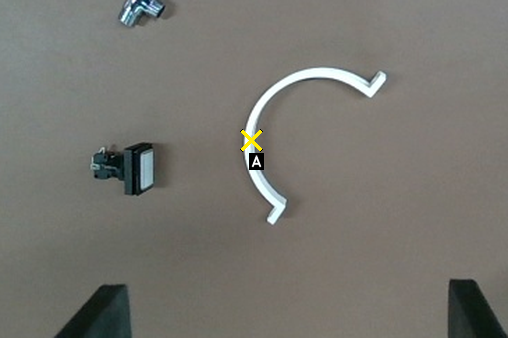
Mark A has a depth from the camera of 568 millimeters.
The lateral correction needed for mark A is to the left.
